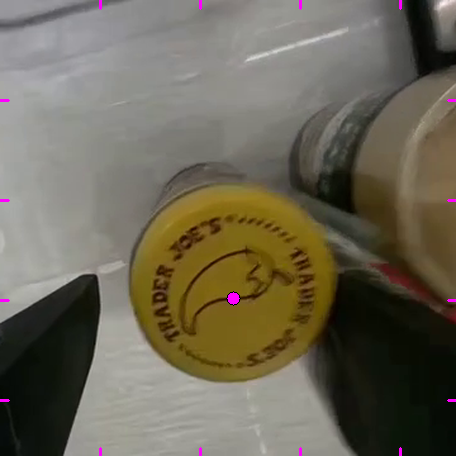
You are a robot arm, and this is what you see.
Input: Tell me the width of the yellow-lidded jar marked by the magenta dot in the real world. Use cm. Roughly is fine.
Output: about 5 cm
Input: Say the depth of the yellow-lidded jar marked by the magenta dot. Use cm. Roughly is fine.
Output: about 10 cm
